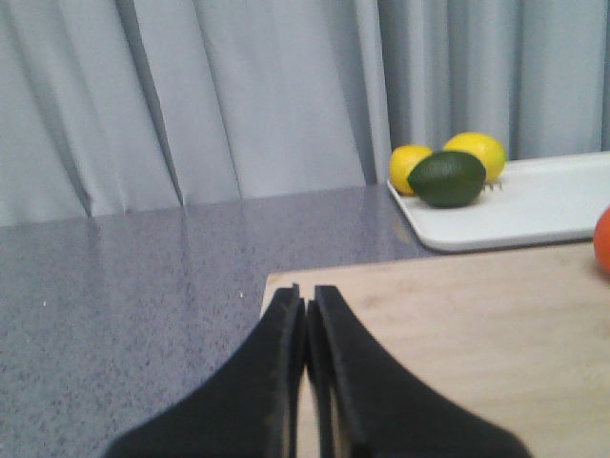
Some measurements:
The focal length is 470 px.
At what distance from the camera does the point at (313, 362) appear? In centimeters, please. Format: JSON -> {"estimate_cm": 10.5}
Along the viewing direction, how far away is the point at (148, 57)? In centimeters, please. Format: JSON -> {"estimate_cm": 62.7}
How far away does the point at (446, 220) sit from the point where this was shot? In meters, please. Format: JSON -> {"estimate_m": 0.514}
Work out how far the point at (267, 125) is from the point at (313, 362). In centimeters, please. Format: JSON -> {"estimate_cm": 59.3}
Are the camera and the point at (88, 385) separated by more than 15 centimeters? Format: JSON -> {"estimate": true}
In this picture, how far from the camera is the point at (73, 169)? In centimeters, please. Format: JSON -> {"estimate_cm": 69.0}
